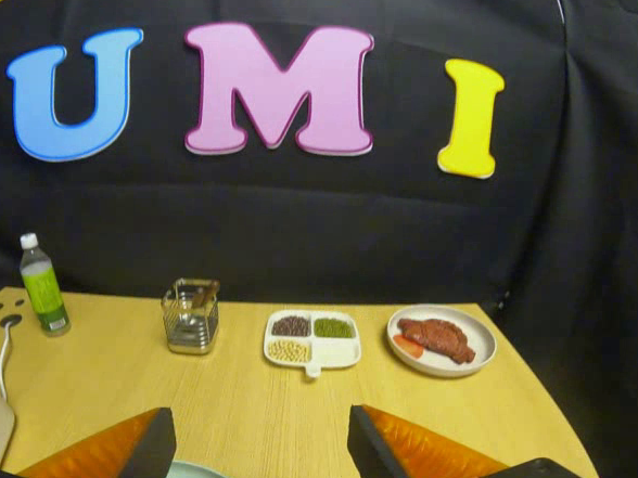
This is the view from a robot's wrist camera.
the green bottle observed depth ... 47.4cm
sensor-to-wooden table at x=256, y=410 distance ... 41.3cm
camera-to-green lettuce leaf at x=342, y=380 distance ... Green lettuce leaf not found
